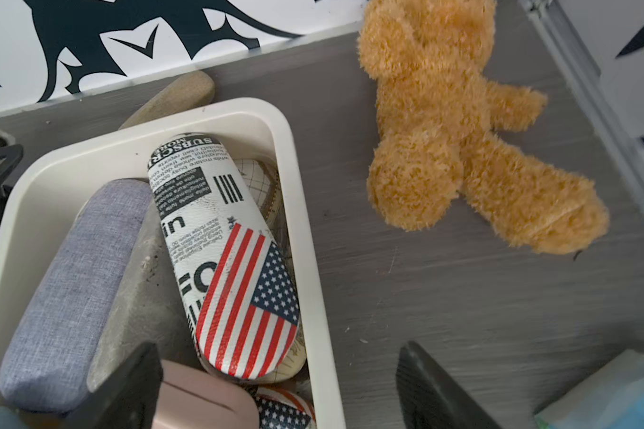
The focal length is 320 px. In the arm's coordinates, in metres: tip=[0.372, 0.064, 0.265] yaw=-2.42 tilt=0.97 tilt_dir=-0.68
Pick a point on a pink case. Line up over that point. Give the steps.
Pink case: at (207, 414)
Spot straight below the gripper: (322, 356)
Error right in the picture ≈ -0.051 m
Error up in the picture ≈ -0.022 m
Picture right, in the arm's axes = (cos(yaw), sin(yaw)) = (cos(-2.42), sin(-2.42)) = (-0.751, -0.661)
Picture up, in the arm's axes = (-sin(yaw), cos(yaw)) = (0.661, -0.751)
Move = error right × picture right + error up × picture up = -0.051 × (-0.751, -0.661) + (-0.022) × (0.661, -0.751) = (0.024, 0.050) m
Target = tip + move = (0.372, 0.064) + (0.024, 0.050) = (0.396, 0.114) m
Distance to move = √(0.024² + 0.050²) = 0.055 m
Already lined up (within 0.02 m)? 0.055 ≥ 0.02, so no
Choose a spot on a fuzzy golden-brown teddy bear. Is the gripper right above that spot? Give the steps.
Fuzzy golden-brown teddy bear: at (428, 29)
Spot straight below the gripper: (322, 356)
Error right in the picture ≈ 0.118 m
Error up in the picture ≈ 0.288 m
Picture right, in the arm's axes = (cos(yaw), sin(yaw)) = (cos(-2.42), sin(-2.42)) = (-0.751, -0.661)
Picture up, in the arm's axes = (-sin(yaw), cos(yaw)) = (0.661, -0.751)
Move = error right × picture right + error up × picture up = 0.118 × (-0.751, -0.661) + 0.288 × (0.661, -0.751) = (0.102, -0.294) m
Target = tip + move = (0.372, 0.064) + (0.102, -0.294) = (0.474, -0.230) m
Distance to move = √(0.102² + (-0.294)²) = 0.311 m
Lined up (within 0.02 m)? 0.311 ≥ 0.02, so no
